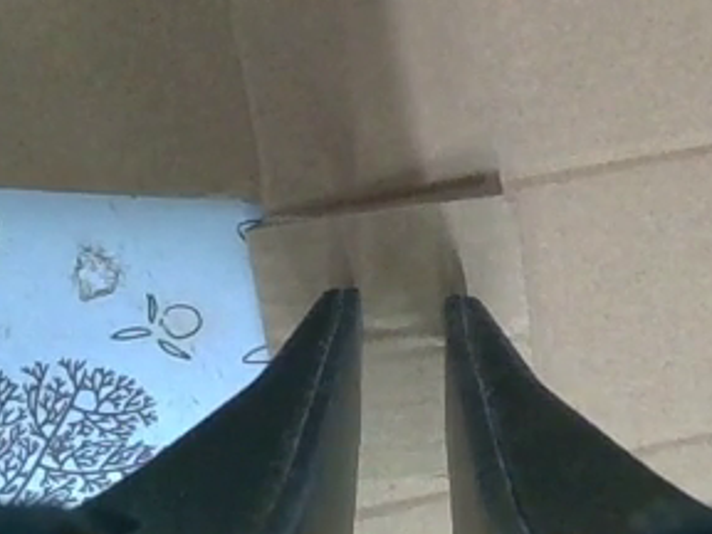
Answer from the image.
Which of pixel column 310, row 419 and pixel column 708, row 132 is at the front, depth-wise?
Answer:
pixel column 310, row 419
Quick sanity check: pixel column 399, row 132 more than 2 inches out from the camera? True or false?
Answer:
True
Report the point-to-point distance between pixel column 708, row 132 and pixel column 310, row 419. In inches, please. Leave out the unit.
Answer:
3.2
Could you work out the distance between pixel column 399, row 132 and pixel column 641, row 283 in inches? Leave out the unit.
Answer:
1.8
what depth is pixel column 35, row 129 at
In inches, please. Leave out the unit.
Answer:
5.5
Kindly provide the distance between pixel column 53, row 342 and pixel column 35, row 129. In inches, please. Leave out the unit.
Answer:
1.3
